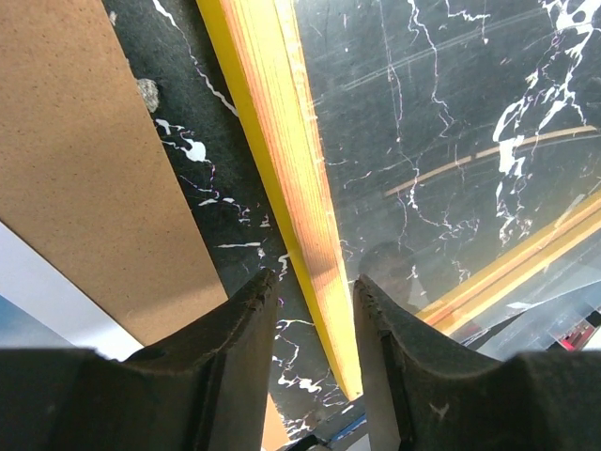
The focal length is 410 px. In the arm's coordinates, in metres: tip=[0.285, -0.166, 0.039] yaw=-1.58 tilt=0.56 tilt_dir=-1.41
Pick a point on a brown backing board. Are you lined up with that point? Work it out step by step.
Brown backing board: at (52, 141)
Going straight down, the gripper lands at: (297, 256)
Offset right in the image: about -0.058 m
Offset up in the image: about 0.068 m
Image right, in the arm's axes = (cos(yaw), sin(yaw)) = (cos(-1.58), sin(-1.58)) = (-0.009, -1.000)
Image up, in the arm's axes = (-sin(yaw), cos(yaw)) = (1.000, -0.009)
Move = offset right * image right + offset up * image up = -0.058 * (-0.009, -1.000) + 0.068 * (1.000, -0.009) = (0.069, 0.057) m
Target = tip + move = (0.285, -0.166) + (0.069, 0.057) = (0.354, -0.109) m
Distance to move = sqrt(0.069^2 + 0.057^2) = 0.089 m
Lined up (within 0.02 m)? 0.089 >= 0.02, so no
